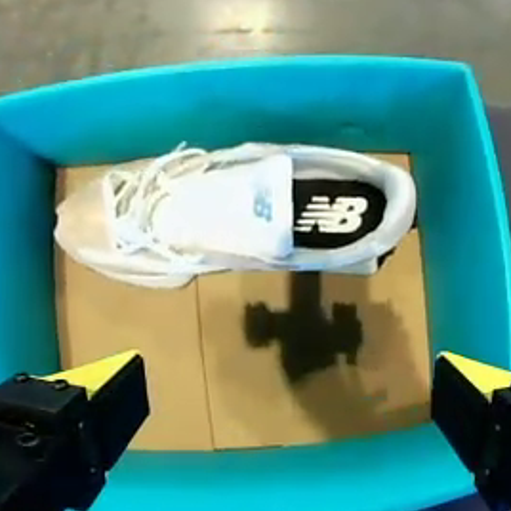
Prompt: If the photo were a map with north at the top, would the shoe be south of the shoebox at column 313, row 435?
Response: no

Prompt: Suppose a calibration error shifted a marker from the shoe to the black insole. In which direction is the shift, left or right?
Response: right

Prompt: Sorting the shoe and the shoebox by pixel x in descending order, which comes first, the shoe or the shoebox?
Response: the shoebox

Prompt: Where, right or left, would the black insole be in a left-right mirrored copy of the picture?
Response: left

